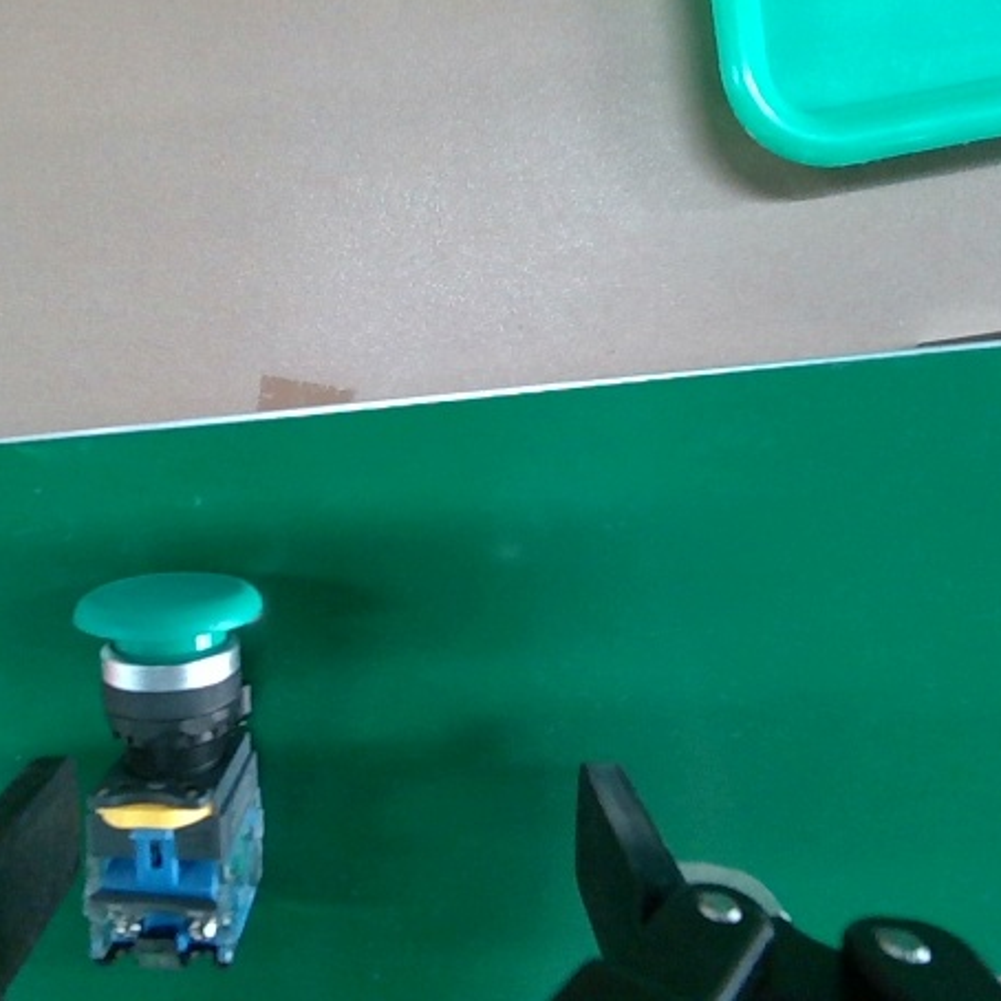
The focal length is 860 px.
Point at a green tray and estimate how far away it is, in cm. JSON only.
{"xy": [863, 51], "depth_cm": 24.8}
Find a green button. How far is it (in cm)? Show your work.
Location: (173, 616)
Edges: (73, 618), (256, 618)
Size in the image = 256 - 73 = 183 px
Real size ≈ 3.8 cm
Distance from the camera = focal length × real size / size in the image = 860 × 3.8 / 183 = 17.9 cm
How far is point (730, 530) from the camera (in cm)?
19.1
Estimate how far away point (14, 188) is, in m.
0.260
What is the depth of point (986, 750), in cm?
19.4
